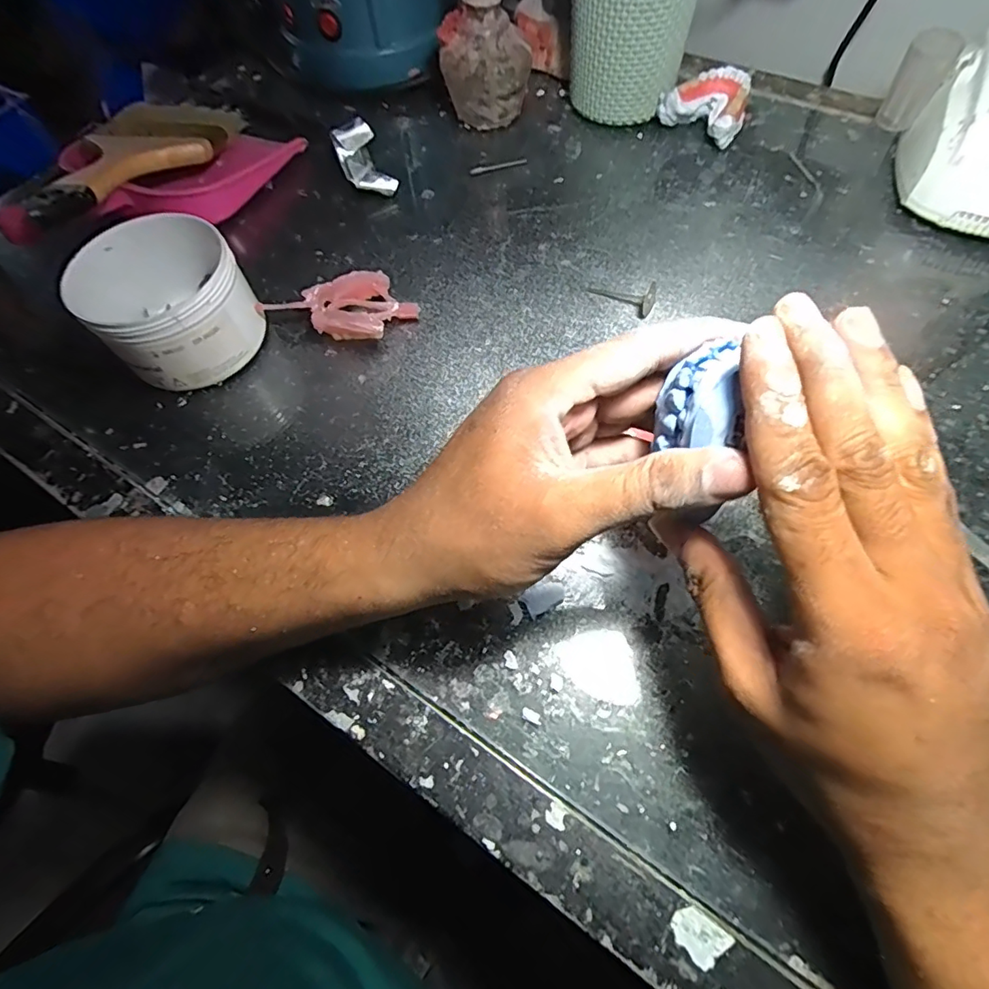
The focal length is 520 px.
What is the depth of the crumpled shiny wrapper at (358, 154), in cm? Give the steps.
Opposite edges: (352, 120), (390, 197)
True size ≈ 6.9 cm
Size in pixels = √((390 - 352)² + (197 - 120)²) = 86 px
Distance = focal length · true size / size in pixels = 520 · 6.9 / 86 = 41.7 cm
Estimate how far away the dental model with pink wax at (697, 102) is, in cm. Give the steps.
Opposite edges: (661, 94), (742, 129)
True size ≈ 7.1 cm
Size in pixels = √((742 - 661)² + (129 - 94)²) = 88 px
Distance = focal length · true size / size in pixels = 520 · 7.1 / 88 = 42.0 cm
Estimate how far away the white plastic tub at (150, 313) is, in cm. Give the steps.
Opposite edges: (102, 232), (241, 370)
True size ≈ 12.2 cm
Size in pixels = √((241 - 102)² + (370 - 232)²) = 196 px
Distance = focal length · true size / size in pixels = 520 · 12.2 / 196 = 32.4 cm
